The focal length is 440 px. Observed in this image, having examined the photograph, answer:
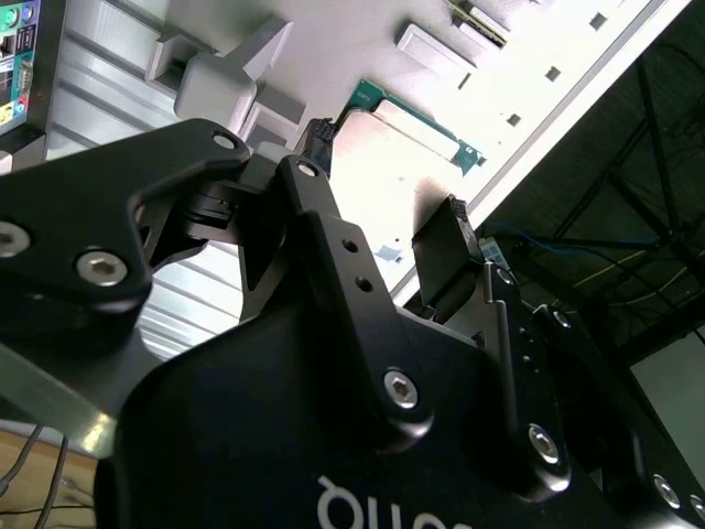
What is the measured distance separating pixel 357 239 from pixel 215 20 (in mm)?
274

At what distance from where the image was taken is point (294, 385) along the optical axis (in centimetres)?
6.9

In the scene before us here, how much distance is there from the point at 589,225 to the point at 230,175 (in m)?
1.437

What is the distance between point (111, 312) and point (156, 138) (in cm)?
4.8

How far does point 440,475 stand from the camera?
0.228 feet

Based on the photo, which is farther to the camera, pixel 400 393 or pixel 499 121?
pixel 499 121

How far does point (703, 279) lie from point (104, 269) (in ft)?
4.091

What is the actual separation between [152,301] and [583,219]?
125.8cm

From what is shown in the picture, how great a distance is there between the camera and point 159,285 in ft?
1.502

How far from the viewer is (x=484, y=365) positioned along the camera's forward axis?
3.82 inches

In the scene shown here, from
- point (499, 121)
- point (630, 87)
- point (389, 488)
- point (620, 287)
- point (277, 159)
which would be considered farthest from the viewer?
point (620, 287)

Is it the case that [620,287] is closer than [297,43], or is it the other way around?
[297,43]

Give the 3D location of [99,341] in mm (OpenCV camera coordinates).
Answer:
(-36, 11, 63)

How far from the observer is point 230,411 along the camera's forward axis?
2.38 inches

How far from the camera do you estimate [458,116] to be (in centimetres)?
32.7

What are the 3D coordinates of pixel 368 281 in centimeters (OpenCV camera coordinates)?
(0.4, 0.4, 8.5)

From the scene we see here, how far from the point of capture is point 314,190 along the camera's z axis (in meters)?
0.107

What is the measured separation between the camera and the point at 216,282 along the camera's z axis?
1.479ft

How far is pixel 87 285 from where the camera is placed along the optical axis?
0.195ft

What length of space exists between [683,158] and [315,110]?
1311 millimetres

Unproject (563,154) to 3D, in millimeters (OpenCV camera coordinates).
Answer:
(591, -300, 1203)

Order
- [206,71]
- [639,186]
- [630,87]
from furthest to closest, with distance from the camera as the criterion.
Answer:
1. [639,186]
2. [630,87]
3. [206,71]
